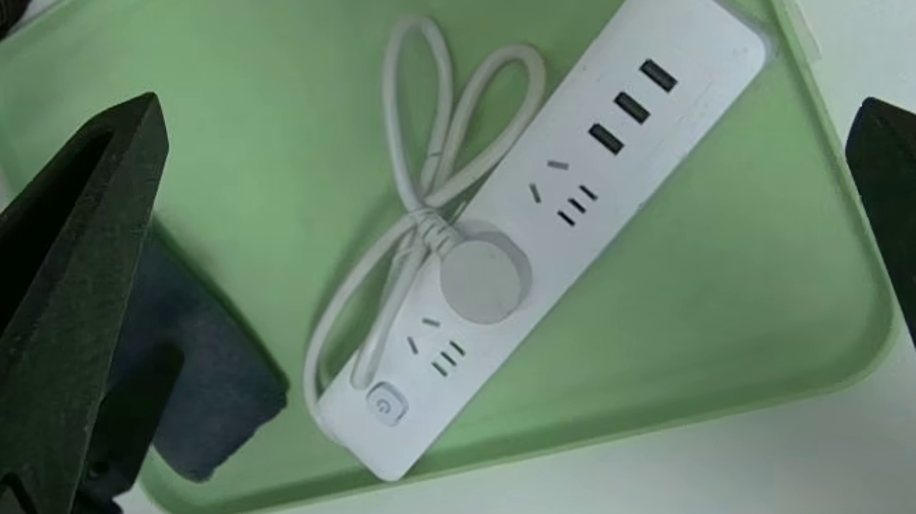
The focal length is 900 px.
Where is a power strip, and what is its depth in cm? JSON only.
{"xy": [674, 60], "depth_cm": 29.5}
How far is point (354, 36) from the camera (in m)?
0.379
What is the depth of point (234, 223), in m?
0.426
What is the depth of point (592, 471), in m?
0.374
